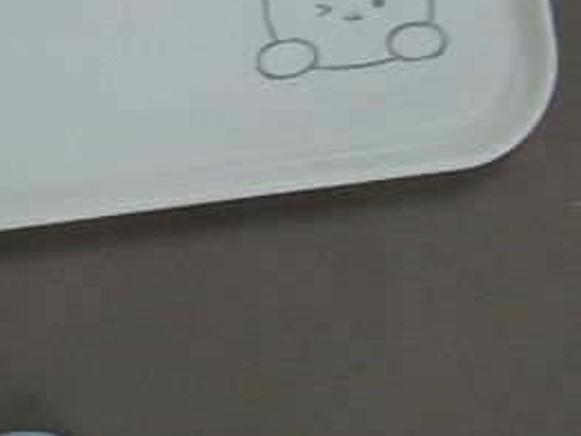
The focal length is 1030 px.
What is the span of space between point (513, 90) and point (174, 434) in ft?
0.497

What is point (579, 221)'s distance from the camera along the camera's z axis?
34.2 centimetres

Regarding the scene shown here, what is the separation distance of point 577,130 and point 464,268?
5.7 cm

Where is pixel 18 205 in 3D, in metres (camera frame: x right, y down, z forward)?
(-0.084, -0.004, 0.311)

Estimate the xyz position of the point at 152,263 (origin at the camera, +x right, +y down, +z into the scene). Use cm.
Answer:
(-4.3, 1.4, 32.0)

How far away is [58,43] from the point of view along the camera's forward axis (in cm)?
31.6

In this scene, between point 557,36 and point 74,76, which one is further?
point 557,36

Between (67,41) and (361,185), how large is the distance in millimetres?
103

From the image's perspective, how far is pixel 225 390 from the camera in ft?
1.059

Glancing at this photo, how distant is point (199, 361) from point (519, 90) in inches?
5.18

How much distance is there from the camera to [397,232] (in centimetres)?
33.3

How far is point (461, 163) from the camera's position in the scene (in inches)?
12.89

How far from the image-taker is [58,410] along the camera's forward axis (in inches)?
12.37

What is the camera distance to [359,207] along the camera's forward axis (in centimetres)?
33.1

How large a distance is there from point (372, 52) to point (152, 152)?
0.076 metres

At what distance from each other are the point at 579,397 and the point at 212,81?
15.2 centimetres

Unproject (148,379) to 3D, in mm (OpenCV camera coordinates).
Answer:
(-44, 50, 319)

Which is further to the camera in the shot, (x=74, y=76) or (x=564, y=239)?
(x=564, y=239)

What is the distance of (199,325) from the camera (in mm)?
322

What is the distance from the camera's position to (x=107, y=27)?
319mm
